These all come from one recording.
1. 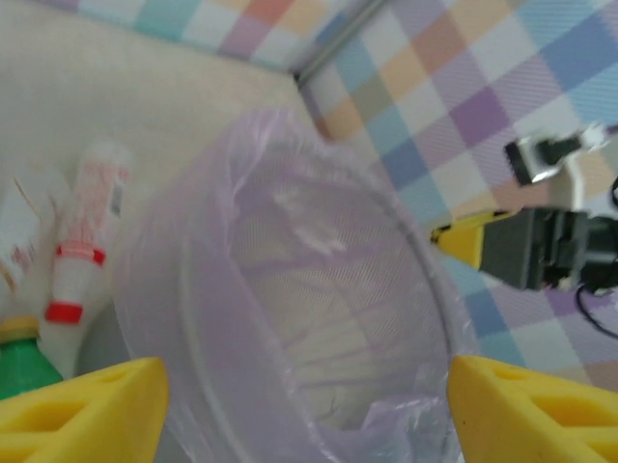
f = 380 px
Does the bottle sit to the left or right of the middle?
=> left
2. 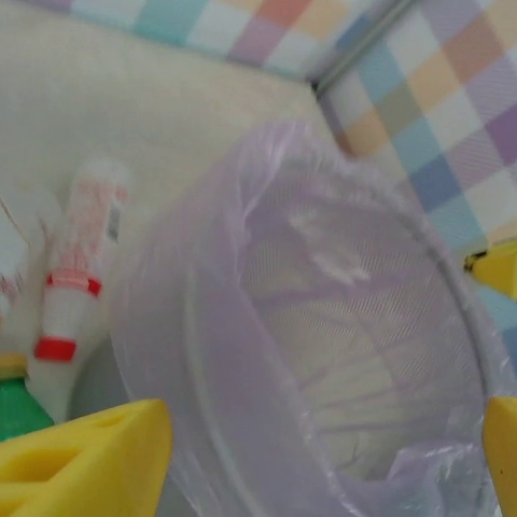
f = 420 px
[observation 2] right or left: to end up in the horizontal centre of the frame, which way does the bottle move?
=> right
